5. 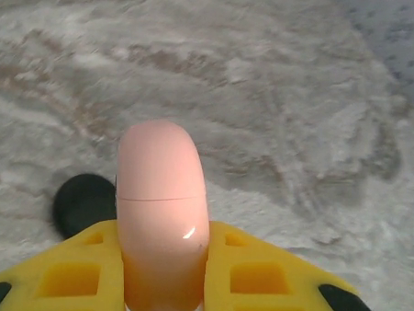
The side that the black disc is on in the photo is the left.
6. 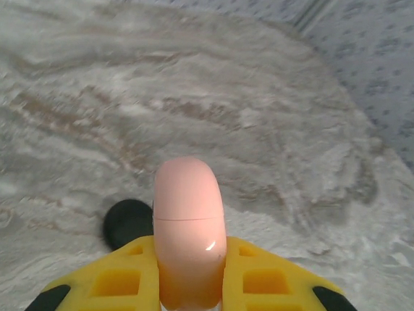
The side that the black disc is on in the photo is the left.
